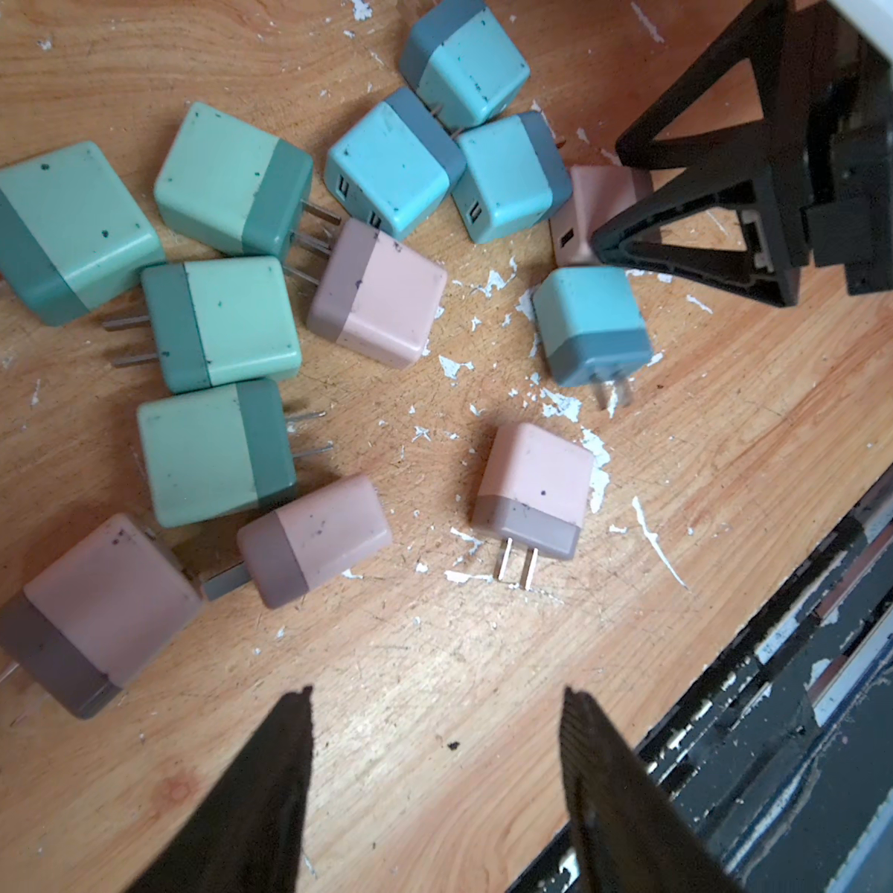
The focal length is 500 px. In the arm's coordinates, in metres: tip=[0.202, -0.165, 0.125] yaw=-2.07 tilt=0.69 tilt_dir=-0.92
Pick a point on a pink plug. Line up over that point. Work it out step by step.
Pink plug: at (102, 610)
Where the gripper would land: (339, 610)
Offset right in the image ≈ -0.076 m
Offset up in the image ≈ 0.008 m
Image right, in the arm's axes = (cos(yaw), sin(yaw)) = (cos(-2.07), sin(-2.07)) = (-0.479, -0.878)
Image up, in the arm's axes = (-sin(yaw), cos(yaw)) = (0.878, -0.479)
Move = offset right × image right + offset up × image up = -0.076 × (-0.479, -0.878) + 0.008 × (0.878, -0.479) = (0.043, 0.063) m
Goal = tip + move = (0.202, -0.165) + (0.043, 0.063) = (0.245, -0.102) m
Length of the move = √(0.043² + 0.063²) = 0.076 m
Lined up already (within 0.02 m)? 0.076 ≥ 0.02, so no
